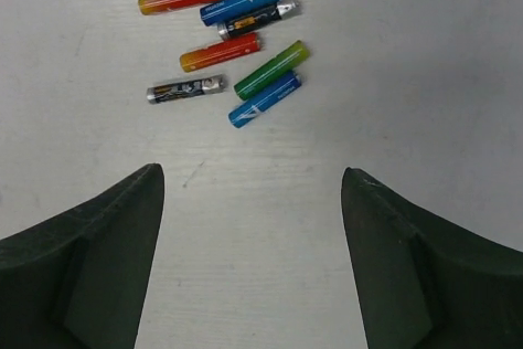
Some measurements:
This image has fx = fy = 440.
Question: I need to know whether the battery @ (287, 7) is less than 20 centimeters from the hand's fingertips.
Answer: yes

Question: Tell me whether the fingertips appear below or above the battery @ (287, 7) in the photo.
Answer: below

